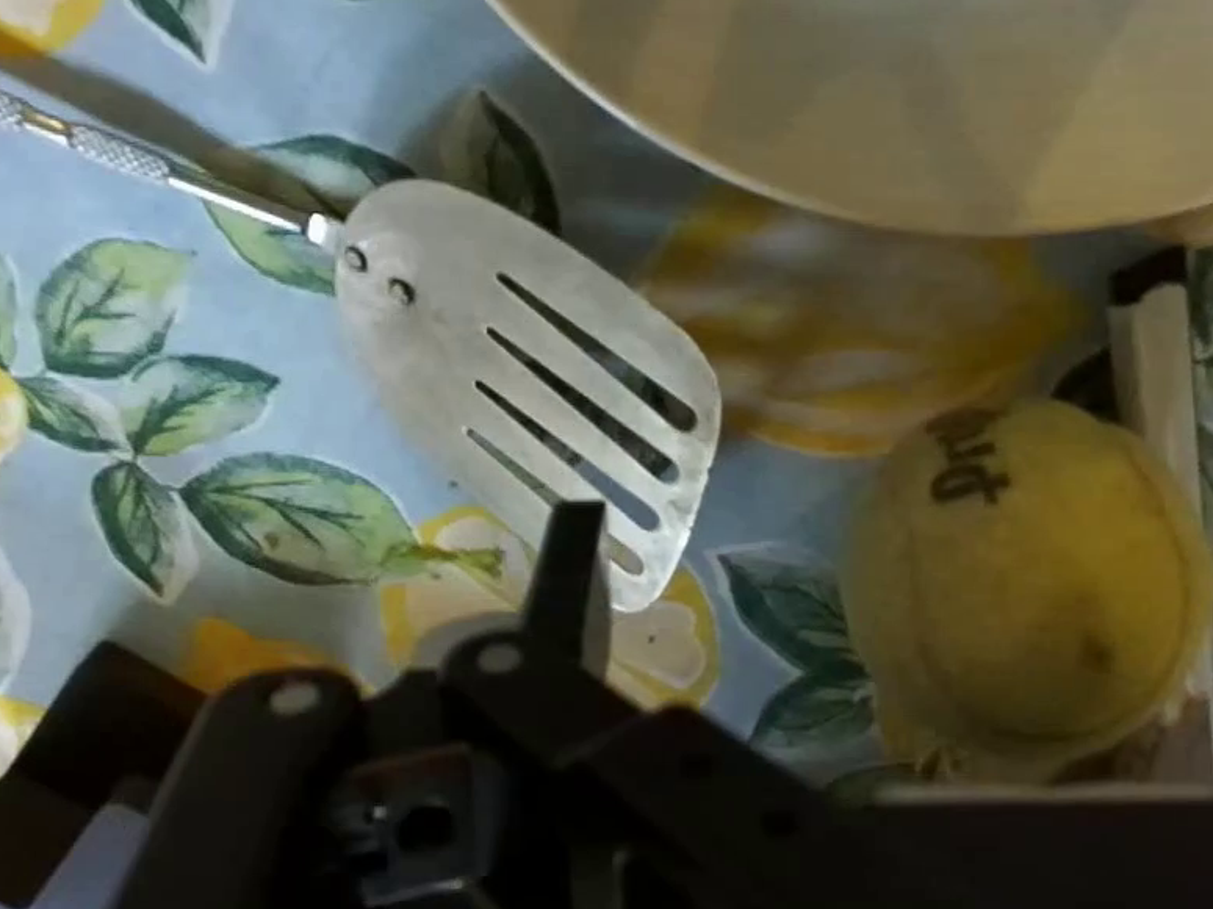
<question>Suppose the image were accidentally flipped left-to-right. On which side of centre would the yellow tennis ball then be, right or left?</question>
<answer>left</answer>
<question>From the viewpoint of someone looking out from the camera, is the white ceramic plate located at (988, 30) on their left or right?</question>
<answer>right</answer>
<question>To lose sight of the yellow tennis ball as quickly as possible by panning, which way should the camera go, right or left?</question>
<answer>left</answer>
